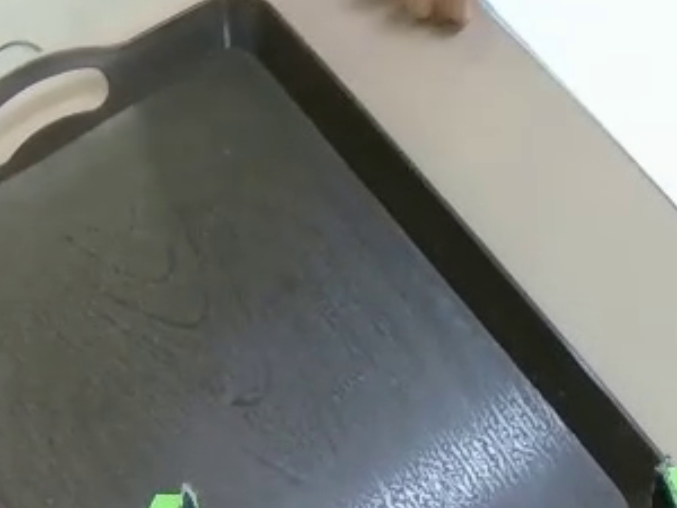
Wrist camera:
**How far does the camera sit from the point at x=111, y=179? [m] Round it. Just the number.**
0.43

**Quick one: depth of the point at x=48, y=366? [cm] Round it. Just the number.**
39

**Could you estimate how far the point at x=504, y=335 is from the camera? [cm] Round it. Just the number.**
40

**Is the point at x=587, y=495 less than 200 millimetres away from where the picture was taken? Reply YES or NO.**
NO

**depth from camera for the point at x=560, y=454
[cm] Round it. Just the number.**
38

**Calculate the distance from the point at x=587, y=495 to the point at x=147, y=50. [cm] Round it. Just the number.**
34

